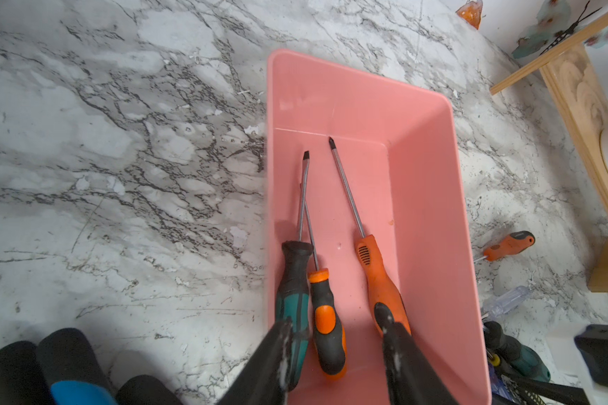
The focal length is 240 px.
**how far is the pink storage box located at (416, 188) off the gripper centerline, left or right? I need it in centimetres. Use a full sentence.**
The left/right gap between the gripper fingers and the pink storage box located at (416, 188) measures 7.8 cm to the right.

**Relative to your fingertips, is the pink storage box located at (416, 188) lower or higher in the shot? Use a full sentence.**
The pink storage box located at (416, 188) is higher in the shot.

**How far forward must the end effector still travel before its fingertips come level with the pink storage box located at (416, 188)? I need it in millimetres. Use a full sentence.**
To be level with the pink storage box located at (416, 188), the gripper must still advance 148 mm.

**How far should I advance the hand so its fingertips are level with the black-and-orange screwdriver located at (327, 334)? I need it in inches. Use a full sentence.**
Looking down the gripper's axis, the fingertips are behind the black-and-orange screwdriver located at (327, 334) by 2.2 in.

